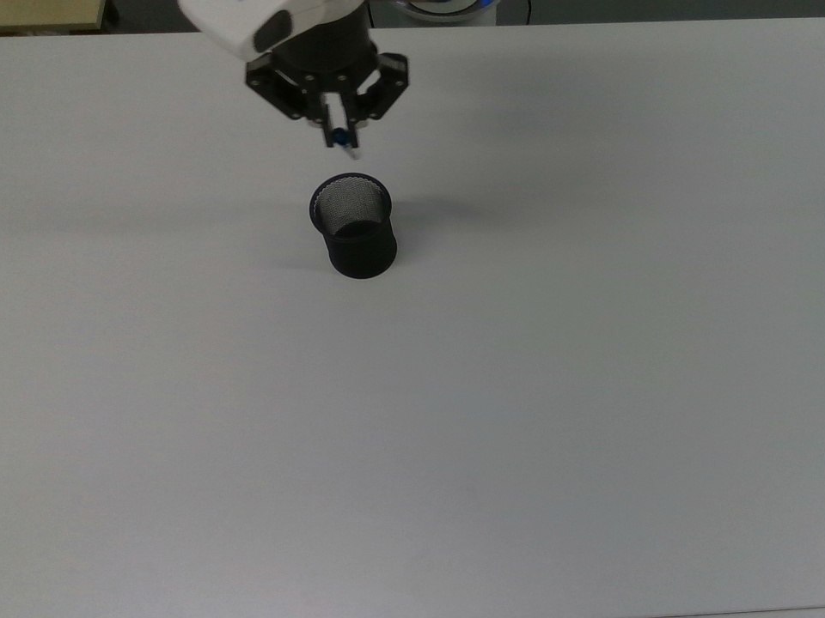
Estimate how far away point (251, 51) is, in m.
0.496
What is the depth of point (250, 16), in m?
0.484
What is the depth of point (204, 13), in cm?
48.9
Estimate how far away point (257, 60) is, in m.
0.614
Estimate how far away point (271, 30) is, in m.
0.496
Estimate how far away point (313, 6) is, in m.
0.503
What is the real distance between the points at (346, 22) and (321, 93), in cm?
10.3
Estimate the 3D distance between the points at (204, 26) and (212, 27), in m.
0.009
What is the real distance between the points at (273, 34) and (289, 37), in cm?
4.7
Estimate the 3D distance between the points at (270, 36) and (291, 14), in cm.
2.0
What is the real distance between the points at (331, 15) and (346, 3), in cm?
1.4
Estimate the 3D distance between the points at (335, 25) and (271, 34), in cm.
5.4
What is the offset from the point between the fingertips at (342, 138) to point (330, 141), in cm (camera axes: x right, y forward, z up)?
-0.8, -1.2, -0.5
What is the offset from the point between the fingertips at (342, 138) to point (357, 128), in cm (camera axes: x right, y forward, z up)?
1.8, -2.3, 0.4
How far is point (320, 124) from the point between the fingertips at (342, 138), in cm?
3.4
